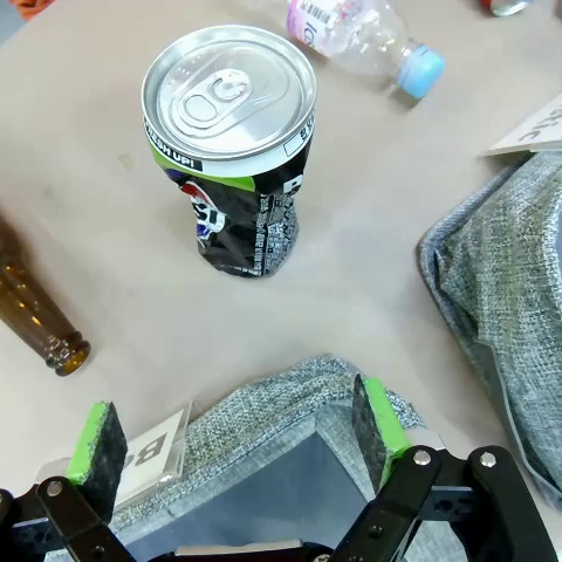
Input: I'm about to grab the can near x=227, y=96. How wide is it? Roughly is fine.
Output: about 5 cm
